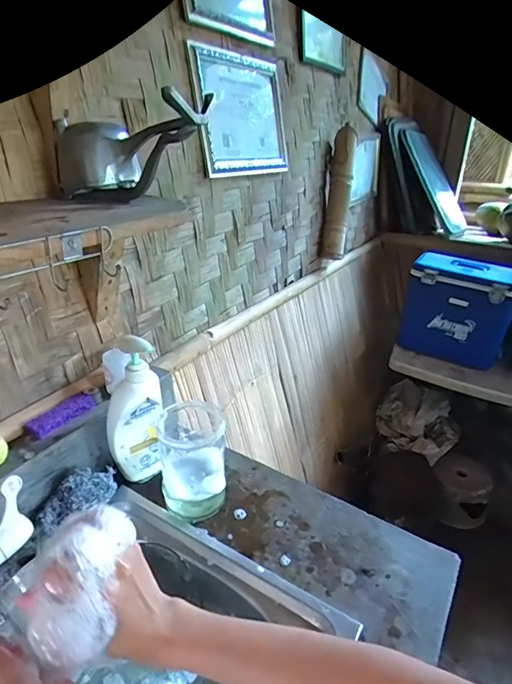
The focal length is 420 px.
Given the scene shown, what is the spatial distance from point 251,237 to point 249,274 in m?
0.10

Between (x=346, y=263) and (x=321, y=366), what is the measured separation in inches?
17.09

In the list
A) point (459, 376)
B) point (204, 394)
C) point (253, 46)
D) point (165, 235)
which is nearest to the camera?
point (165, 235)

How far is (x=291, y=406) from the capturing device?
1.30 meters

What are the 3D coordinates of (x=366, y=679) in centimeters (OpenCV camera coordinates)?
(7.7, 23.6, 29.5)

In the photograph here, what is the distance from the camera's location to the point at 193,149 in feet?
2.89

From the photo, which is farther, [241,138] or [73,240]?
[241,138]

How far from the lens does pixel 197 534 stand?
59.9cm

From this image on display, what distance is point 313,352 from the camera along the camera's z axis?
1430 mm

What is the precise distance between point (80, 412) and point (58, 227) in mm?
310

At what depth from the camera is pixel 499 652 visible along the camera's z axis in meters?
1.26

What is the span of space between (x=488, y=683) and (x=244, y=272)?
1.38 metres

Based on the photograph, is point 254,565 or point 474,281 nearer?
point 254,565

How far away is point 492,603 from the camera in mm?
1319

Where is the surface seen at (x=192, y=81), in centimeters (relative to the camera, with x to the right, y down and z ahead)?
(-13.2, -54.0, 87.4)

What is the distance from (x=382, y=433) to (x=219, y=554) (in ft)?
4.53

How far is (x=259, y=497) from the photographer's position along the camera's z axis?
671 millimetres

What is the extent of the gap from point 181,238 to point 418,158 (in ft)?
4.83

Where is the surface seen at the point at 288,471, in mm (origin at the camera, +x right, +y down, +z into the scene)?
(95, 382, 1248)

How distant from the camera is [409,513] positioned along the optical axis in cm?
162.8

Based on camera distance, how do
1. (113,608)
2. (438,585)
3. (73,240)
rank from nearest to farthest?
(113,608), (73,240), (438,585)

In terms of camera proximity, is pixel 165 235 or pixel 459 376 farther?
pixel 459 376

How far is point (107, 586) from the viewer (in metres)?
0.30
